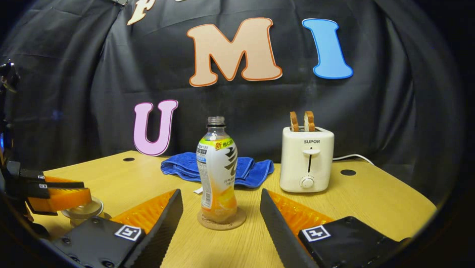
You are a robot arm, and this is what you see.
Ignore everything else; how wide is the bottle at pixel x=217, y=153? Measure in millimetres. -> Approx. 52 mm
How far does the blue towel at pixel x=179, y=165 lie from the point of view of this shot? Measure in millimetres. -> Approx. 464 mm
What distance separates the coaster at pixel x=237, y=219 from the camera? Measure in millimetres. -> Approx. 237 mm
